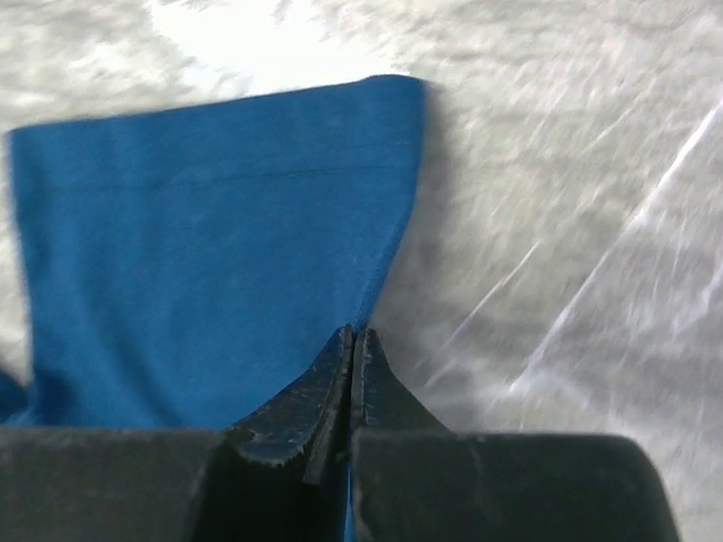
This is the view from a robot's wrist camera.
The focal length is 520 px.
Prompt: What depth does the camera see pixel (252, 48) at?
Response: 16.0 centimeters

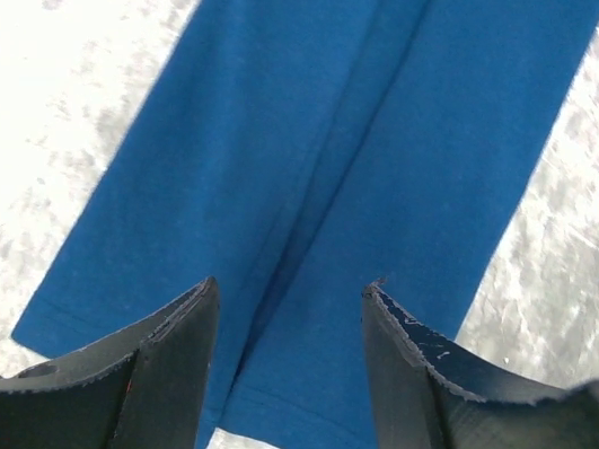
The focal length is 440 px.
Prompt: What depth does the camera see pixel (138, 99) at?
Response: 24.8 centimeters

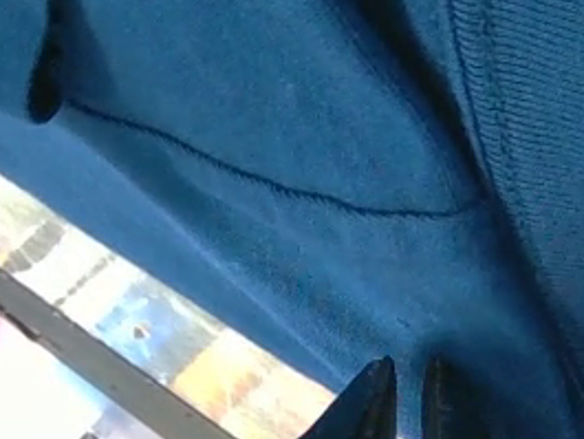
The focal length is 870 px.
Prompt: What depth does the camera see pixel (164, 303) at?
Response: 30.4 centimeters

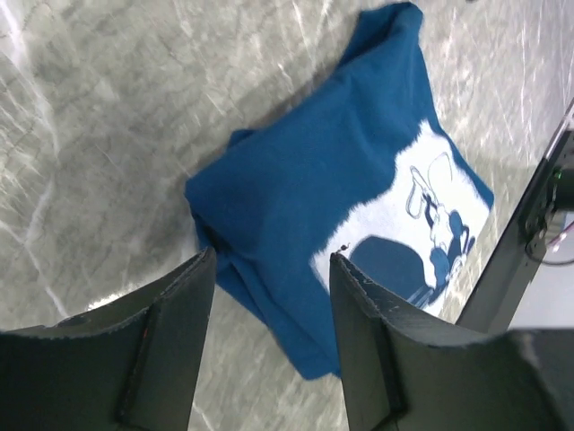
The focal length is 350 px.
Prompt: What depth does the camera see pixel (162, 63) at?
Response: 17.6 centimeters

